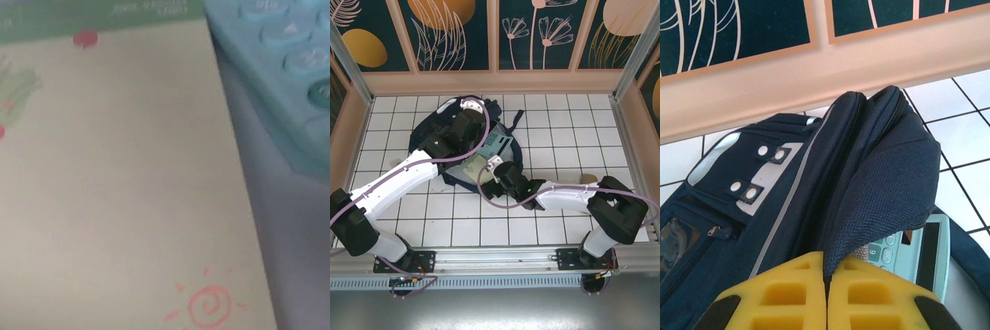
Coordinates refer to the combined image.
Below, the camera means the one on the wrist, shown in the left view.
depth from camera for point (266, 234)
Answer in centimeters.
16.2
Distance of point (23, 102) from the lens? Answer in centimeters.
15.1
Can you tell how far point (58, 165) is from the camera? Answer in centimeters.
14.2
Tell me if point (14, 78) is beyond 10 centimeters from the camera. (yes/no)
yes
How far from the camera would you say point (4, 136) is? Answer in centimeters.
14.5
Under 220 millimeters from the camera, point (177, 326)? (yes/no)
yes
